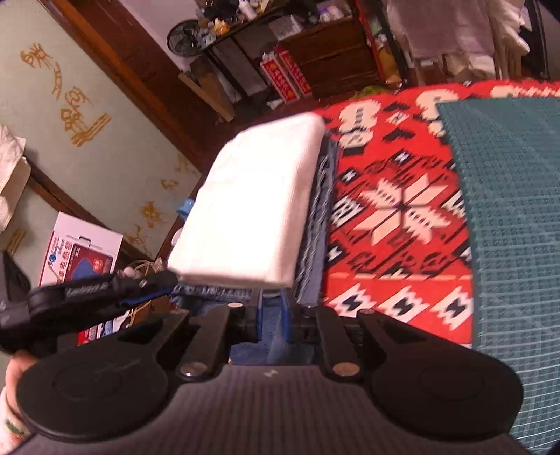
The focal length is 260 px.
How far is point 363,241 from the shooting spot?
0.777ft

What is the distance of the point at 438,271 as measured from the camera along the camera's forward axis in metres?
0.179

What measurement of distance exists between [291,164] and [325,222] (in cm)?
6.6

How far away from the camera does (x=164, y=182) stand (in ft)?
4.709

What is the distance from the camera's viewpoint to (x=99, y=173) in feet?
3.645

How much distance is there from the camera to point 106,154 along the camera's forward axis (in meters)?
1.135

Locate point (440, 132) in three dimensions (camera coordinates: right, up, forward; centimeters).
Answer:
(21.1, 12.0, 25.5)

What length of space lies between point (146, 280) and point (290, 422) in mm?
212

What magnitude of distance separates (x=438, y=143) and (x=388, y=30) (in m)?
1.236

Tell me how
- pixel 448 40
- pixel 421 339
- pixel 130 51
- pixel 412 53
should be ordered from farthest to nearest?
pixel 130 51, pixel 412 53, pixel 448 40, pixel 421 339

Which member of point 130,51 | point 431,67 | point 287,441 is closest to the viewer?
point 287,441

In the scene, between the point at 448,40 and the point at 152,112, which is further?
the point at 152,112

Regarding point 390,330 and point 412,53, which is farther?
point 412,53

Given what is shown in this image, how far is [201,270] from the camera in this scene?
0.234 meters

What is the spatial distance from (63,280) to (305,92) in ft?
6.131

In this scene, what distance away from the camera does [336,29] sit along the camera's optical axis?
1135 millimetres

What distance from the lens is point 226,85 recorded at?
6.981 ft

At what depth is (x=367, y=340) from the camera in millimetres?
72

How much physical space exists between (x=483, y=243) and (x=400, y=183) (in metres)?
0.113

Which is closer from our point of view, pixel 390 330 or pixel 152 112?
pixel 390 330

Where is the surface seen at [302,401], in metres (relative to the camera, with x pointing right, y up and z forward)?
(0.007, -0.036, 0.045)

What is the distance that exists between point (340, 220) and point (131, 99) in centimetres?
149.4

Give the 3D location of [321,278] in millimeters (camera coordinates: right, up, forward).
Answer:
(44, -42, 217)
